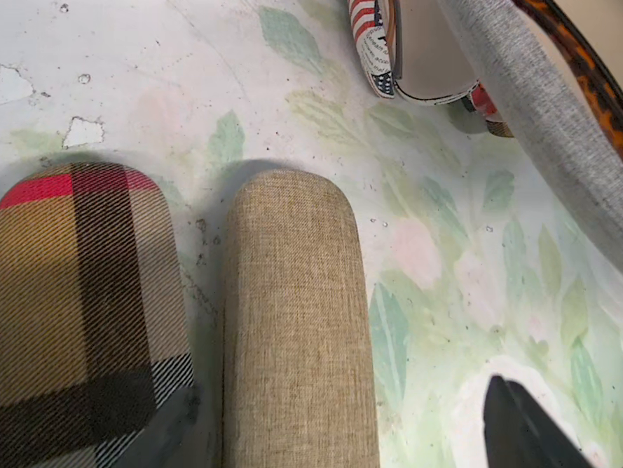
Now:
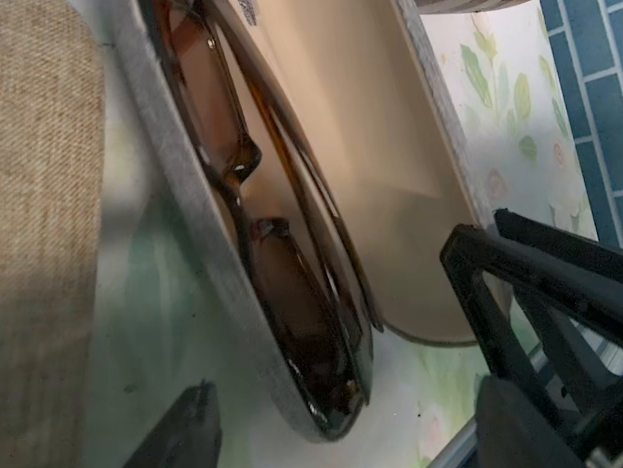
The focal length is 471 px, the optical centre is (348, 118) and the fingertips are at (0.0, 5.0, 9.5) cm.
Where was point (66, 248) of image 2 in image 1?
[358, 315]
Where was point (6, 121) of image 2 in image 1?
[328, 254]
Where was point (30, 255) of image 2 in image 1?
[347, 319]
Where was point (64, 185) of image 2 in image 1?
[353, 283]
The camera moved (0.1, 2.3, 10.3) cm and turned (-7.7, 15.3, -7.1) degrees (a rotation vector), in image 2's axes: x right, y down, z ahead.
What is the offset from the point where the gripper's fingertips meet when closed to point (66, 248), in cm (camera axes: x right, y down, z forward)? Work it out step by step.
Match in image 1: (358, 315)
Lens distortion: small
Without the rotation = (358, 315) rotated by (7.7, -15.3, 7.1) degrees = (212, 242)
Parallax in x = 212 - 66 = 146 px
Pixels from centre = 212 - 348 = -136 px
Depth = (focal length * move right - pixels from centre * move ahead) / parallax = (471 * 0.1 - (-136) * 10.3) / 146 = (47.1 - (-1400.8)) / 146 = 1447.9 / 146 = 9.9 cm
Right of the camera ≈ -5.9 cm
Down from the camera ≈ 2.5 cm
Offset = (right, down, depth) - fingertips = (-5.9, 2.5, 9.9) - (0.0, 5.0, 9.5) = (-5.9, -2.5, 0.4) cm
Between the fingers? no
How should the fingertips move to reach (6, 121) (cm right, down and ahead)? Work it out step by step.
Match in image 1: (328, 254)
Lens distortion: small
Without the rotation = (328, 254) rotated by (7.7, -15.3, 7.1) degrees = (187, 181)
Parallax in x = 187 - 6 = 181 px
Pixels from centre = 187 - 348 = -161 px
Depth = (focal length * move right - pixels from centre * move ahead) / parallax = (471 * 0.1 - (-161) * 10.3) / 181 = (47.1 - (-1658.3)) / 181 = 1705.4 / 181 = 9.4 cm
Right of the camera = (x - centre x) * depth / focal length = (6 - 348) * 9.4 / 471 = -6.8 cm
Down from the camera = (y - centre y) * depth / focal length = (121 - 118) * 9.4 / 471 = 0.1 cm
Offset = (right, down, depth) - fingertips = (-6.8, 0.1, 9.4) - (0.0, 5.0, 9.5) = (-6.8, -4.9, -0.1) cm
Between the fingers? no
